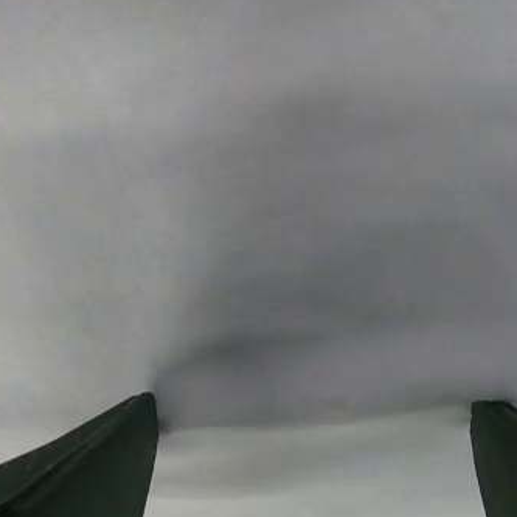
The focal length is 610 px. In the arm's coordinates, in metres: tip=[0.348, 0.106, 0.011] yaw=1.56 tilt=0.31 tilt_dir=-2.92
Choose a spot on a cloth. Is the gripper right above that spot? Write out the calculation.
Cloth: at (322, 199)
Going straight down, the gripper lands at: (313, 400)
Offset right in the picture ≈ 0.002 m
Offset up in the picture ≈ 0.053 m
Picture right, in the arm's axes = (cos(yaw), sin(yaw)) = (cos(1.56), sin(1.56)) = (0.011, 1.000)
Picture up, in the arm's axes = (-sin(yaw), cos(yaw)) = (-1.000, 0.011)
Move = offset right * picture right + offset up * picture up = 0.002 * (0.011, 1.000) + 0.053 * (-1.000, 0.011) = (-0.053, 0.003) m
Goal = tip + move = (0.348, 0.106) + (-0.053, 0.003) = (0.295, 0.109) m
Distance to move = sqrt((-0.053)^2 + 0.003^2) = 0.053 m
Lined up (within 0.02 m)? 0.053 >= 0.02, so no
